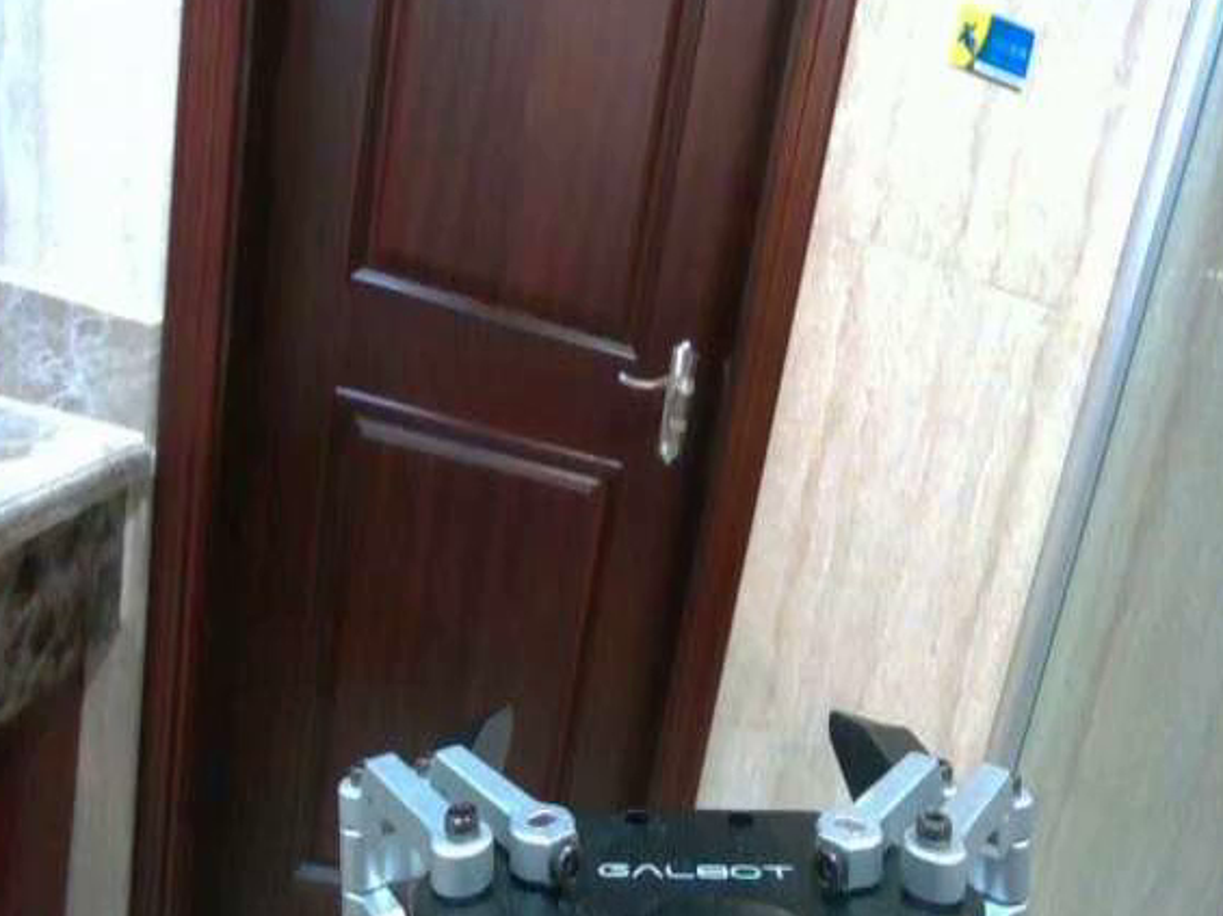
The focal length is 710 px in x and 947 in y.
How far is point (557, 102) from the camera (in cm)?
106.8
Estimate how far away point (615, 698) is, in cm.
125.1
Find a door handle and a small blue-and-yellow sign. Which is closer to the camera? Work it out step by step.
Door handle: pixel (678, 382), depth ≈ 114.5 cm
Small blue-and-yellow sign: pixel (990, 46), depth ≈ 104.0 cm
Depths: 104.0 < 114.5
Closer to the camera: small blue-and-yellow sign
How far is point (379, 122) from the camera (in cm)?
104.1
